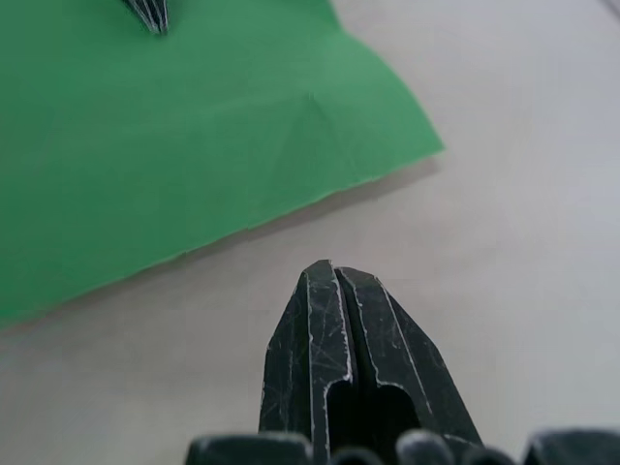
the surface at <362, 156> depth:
0.135 meters
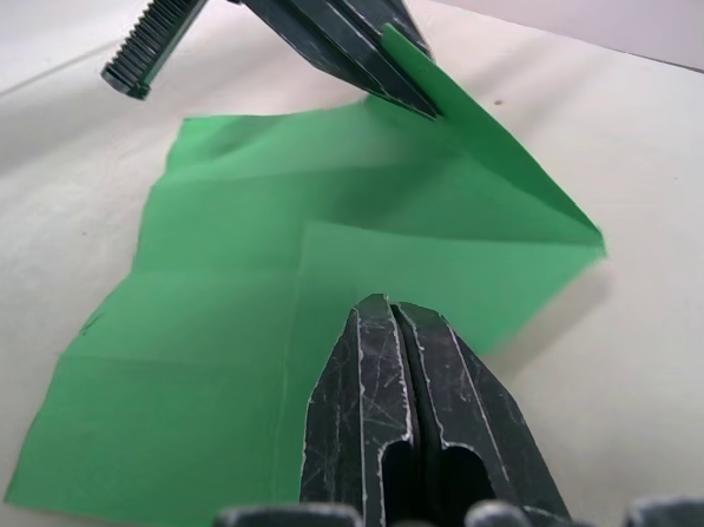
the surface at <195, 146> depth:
0.207 meters
